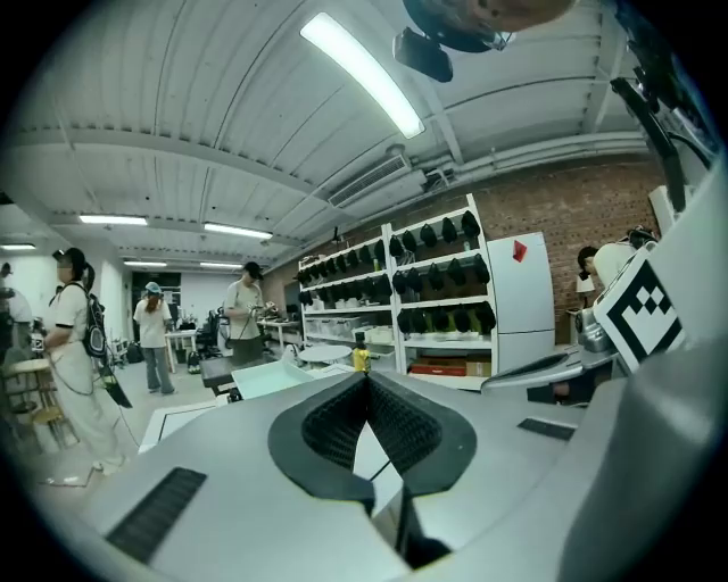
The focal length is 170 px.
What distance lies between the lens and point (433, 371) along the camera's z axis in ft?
6.029

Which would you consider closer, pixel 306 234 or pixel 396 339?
pixel 396 339

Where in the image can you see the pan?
(263,376)

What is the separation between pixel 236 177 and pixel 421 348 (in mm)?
3756

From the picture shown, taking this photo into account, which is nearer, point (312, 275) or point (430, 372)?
point (430, 372)

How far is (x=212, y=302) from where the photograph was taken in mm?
4597

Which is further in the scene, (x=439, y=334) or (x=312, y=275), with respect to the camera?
(x=312, y=275)

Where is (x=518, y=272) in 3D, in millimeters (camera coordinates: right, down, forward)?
(1410, -149, 1254)

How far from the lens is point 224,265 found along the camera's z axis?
4.534 m

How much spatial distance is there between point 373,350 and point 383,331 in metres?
0.417

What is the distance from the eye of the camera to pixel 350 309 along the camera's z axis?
2552 mm

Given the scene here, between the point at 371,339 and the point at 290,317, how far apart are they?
3440 millimetres

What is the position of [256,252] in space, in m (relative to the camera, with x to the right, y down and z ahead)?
(-3.456, -1.158, 5.010)

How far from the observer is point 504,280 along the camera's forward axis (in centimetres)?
133.5

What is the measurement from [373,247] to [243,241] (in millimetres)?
3917

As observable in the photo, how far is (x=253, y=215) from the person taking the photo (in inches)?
120.93

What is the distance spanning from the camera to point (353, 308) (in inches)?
99.50

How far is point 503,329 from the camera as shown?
1.333m
